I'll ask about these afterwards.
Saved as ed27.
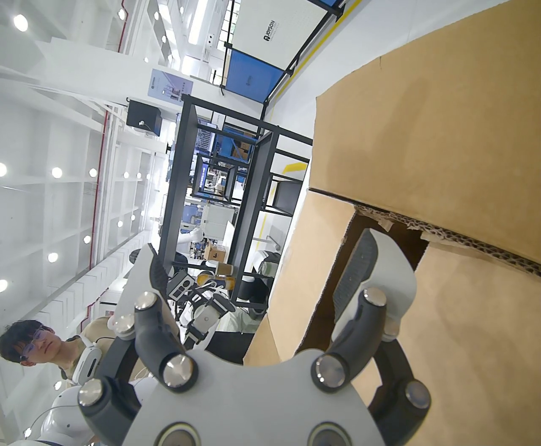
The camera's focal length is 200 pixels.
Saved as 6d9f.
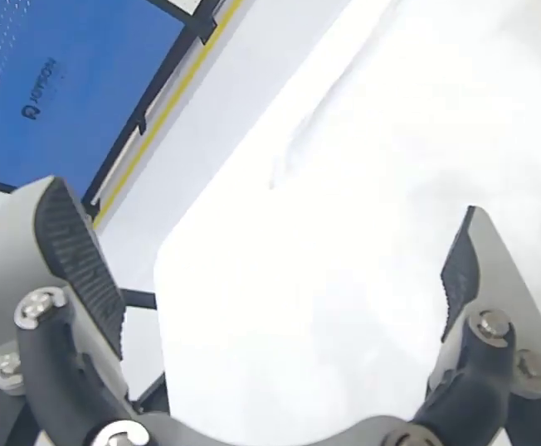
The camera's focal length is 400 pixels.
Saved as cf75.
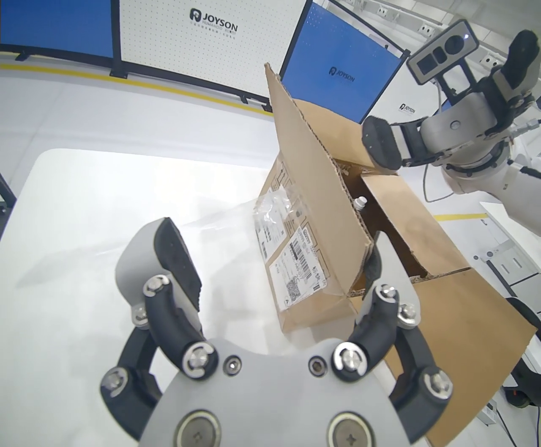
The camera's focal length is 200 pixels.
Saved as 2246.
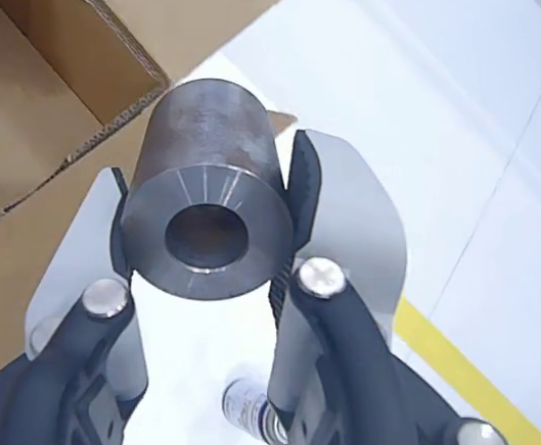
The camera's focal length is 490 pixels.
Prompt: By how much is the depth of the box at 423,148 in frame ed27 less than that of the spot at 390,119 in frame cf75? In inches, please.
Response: 120.2 in

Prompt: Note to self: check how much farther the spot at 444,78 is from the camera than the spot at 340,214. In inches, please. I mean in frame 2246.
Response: 60.3 in

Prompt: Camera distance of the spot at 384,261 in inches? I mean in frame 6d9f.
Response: 8.7 in

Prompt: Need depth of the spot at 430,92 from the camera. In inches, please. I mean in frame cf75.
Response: 115.7 in

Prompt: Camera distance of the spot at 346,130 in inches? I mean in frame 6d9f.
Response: 10.4 in

